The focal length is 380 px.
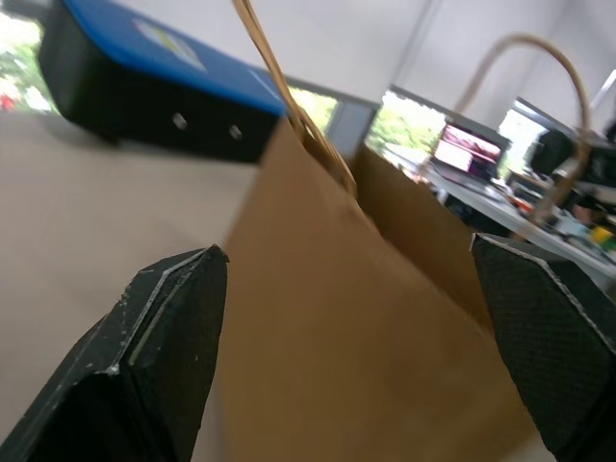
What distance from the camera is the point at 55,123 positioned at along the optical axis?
46.7cm

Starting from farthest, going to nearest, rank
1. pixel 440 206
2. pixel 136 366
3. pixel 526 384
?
pixel 440 206
pixel 526 384
pixel 136 366

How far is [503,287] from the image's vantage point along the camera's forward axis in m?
0.086

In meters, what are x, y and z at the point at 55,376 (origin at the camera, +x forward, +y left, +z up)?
(0.056, 0.038, -0.022)

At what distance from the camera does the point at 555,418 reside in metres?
0.069

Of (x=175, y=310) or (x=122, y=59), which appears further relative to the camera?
(x=122, y=59)

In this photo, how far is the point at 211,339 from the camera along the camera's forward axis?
0.083 m

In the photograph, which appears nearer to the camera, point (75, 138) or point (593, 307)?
point (593, 307)

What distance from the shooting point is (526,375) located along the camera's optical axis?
7.8 centimetres

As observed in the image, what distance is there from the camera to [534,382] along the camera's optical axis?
0.075 m

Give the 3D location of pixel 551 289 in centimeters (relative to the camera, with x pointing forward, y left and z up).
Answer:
(6.8, -4.3, -1.0)

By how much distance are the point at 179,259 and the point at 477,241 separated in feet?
0.246

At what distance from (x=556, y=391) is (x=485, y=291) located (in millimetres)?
31

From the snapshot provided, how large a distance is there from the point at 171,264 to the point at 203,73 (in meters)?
0.448

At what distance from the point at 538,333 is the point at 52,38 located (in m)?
0.529

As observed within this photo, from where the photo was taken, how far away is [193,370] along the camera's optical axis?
71mm

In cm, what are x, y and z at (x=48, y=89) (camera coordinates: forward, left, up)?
(42.8, 29.7, 16.2)

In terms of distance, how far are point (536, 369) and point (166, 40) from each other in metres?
0.538

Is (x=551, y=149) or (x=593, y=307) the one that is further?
(x=551, y=149)

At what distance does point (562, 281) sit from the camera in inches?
2.66

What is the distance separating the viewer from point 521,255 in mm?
79

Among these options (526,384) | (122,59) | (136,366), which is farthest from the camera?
(122,59)

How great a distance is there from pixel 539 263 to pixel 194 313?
0.219 ft
